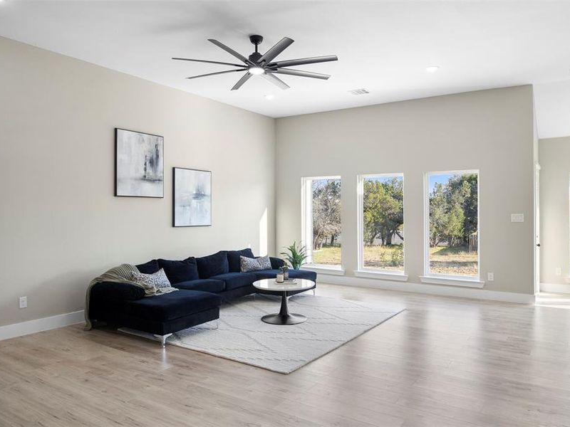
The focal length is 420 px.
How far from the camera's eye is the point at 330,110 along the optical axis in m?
7.99

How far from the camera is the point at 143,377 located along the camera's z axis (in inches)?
135

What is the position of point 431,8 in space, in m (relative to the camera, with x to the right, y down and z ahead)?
(1.35, -1.90, 3.86)

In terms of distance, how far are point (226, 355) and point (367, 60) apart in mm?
3851

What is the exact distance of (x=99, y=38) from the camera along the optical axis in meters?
4.50

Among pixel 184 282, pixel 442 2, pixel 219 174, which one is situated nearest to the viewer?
pixel 442 2

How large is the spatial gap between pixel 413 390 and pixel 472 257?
167 inches

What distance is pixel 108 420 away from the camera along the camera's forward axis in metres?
2.72

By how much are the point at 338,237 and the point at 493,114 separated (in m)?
3.37

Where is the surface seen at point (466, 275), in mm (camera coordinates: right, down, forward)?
(2977, 1013, 6860)

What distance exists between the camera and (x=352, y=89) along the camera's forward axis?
6511mm

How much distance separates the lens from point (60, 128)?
4.95 m

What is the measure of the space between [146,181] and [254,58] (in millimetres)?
2639

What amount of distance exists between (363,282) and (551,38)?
15.4ft

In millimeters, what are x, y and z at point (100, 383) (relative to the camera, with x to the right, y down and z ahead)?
(-1480, 1360, 3303)

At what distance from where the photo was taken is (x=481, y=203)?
667 cm

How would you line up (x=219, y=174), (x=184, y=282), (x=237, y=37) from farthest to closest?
1. (x=219, y=174)
2. (x=184, y=282)
3. (x=237, y=37)

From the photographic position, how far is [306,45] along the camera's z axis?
4.72 m

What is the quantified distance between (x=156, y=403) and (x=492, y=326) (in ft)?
13.0

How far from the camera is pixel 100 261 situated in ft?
17.6

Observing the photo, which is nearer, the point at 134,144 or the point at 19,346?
the point at 19,346

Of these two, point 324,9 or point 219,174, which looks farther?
point 219,174

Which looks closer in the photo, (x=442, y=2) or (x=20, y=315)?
(x=442, y=2)
